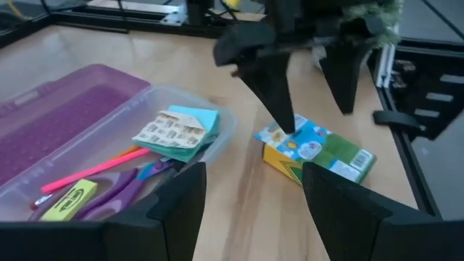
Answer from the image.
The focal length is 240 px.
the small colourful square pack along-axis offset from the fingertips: 6 inches
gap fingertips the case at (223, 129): 7 inches
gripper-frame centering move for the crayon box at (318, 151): 3 inches right, 2 inches down
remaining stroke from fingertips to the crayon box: 5 inches
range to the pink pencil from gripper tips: 8 inches
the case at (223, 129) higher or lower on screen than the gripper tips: higher
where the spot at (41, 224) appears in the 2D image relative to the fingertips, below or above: below
